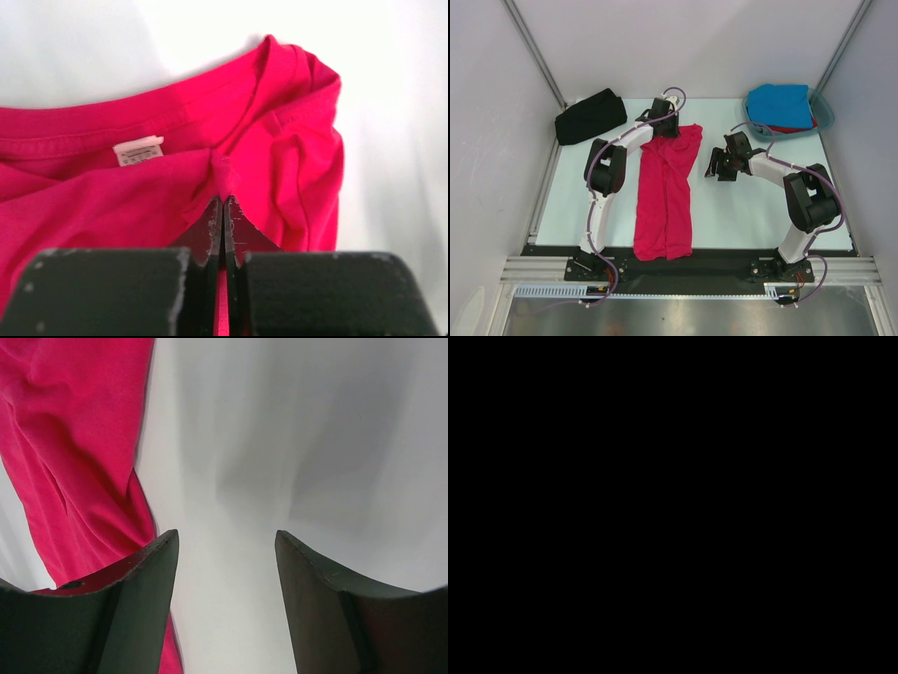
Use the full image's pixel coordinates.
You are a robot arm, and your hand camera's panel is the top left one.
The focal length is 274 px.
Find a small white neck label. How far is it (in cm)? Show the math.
Position in the image: (138, 151)
Edge pixels: (116, 156), (160, 145)
Span in pixels = √((160 - 116)² + (156 - 145)²) = 45 px
Real span ≈ 2.5 cm
Distance from the camera = focal length · real span / span in pixels = 274 · 2.5 / 45 = 15.2 cm
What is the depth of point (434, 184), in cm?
24.2
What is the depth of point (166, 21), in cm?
16.1
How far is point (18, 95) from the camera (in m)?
0.14
